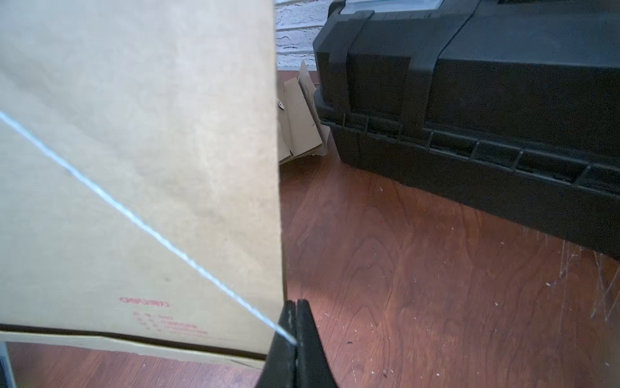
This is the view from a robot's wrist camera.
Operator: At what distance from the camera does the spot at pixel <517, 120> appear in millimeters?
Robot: 147
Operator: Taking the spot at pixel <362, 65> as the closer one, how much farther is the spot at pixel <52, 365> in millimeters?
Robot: 135
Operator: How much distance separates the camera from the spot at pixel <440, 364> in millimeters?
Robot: 194
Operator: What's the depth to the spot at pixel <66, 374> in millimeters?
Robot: 304
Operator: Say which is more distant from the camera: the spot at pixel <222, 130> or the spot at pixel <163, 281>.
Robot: spot at pixel <163, 281>
